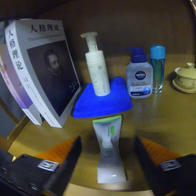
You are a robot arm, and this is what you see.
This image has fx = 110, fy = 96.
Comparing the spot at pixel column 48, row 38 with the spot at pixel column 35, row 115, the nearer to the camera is the spot at pixel column 48, row 38.
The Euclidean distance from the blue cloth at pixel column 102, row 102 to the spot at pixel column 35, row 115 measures 17.0 centimeters.
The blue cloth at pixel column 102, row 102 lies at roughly 23.9 centimeters from the camera.
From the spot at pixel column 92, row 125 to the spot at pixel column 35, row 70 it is 16.5 centimeters.
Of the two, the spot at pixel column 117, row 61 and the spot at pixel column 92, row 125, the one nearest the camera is the spot at pixel column 92, row 125.
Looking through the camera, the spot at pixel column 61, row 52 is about 23.8 centimeters away.
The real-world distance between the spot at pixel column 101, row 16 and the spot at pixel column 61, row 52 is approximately 16.6 centimeters.
